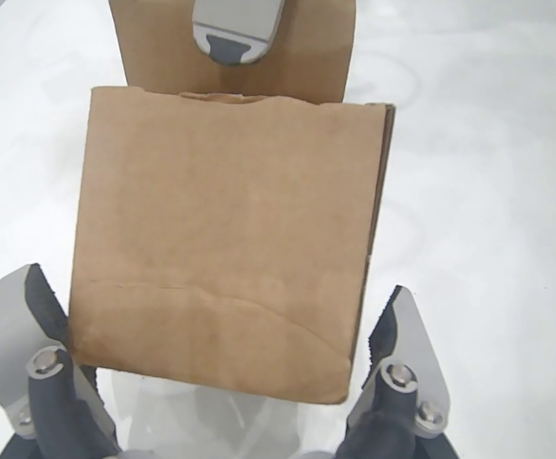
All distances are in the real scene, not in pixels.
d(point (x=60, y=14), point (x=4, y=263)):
255 millimeters
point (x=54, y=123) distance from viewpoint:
218 millimeters
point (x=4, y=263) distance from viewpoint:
163 millimeters
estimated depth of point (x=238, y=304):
90 millimeters
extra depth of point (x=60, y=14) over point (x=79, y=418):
223 millimeters
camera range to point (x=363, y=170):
99 millimeters
